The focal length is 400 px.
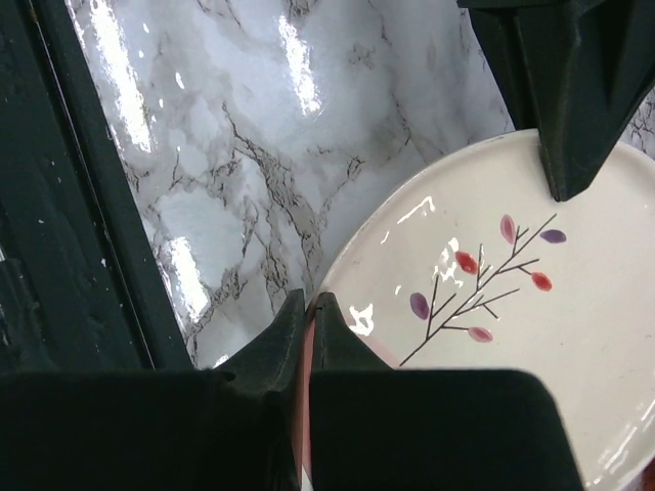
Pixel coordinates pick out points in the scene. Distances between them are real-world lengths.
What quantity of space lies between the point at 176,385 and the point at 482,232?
0.159 meters

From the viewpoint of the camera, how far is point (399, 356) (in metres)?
0.174

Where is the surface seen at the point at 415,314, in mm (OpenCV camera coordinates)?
(36, 28, 170)

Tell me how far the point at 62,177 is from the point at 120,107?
4.7cm

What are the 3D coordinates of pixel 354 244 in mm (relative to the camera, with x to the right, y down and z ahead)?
(9, -1, 152)

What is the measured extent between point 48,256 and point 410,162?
209mm

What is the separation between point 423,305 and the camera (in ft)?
0.560

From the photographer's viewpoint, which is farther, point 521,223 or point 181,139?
point 181,139

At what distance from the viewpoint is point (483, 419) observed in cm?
3.2

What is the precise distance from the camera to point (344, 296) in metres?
0.154

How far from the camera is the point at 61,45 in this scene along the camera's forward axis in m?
0.199

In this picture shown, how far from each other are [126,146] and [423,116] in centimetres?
16.7

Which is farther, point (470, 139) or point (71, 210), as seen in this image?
point (470, 139)

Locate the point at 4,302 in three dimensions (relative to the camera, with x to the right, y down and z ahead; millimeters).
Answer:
(-174, 29, 212)

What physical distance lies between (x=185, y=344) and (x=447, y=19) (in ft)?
0.799

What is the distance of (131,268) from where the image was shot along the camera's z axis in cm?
22.5

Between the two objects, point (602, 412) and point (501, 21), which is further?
point (602, 412)

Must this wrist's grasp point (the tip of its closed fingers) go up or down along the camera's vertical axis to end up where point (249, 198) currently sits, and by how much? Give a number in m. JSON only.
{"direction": "up", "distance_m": 0.047}

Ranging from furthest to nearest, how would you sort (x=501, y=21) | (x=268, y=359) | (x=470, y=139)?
1. (x=470, y=139)
2. (x=501, y=21)
3. (x=268, y=359)

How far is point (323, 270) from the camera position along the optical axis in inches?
9.61

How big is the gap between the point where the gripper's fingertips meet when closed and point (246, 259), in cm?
9.6

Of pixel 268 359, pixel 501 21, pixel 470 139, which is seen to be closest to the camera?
pixel 268 359

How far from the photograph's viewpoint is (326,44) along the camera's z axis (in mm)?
221

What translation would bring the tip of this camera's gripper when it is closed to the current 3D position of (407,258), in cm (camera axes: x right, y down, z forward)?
(3.8, -1.5, 1.5)

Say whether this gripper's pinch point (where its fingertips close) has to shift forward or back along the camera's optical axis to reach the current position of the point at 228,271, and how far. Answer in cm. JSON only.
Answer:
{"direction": "forward", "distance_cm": 8.5}

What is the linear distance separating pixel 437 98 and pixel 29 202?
0.232 metres

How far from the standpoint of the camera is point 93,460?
30mm
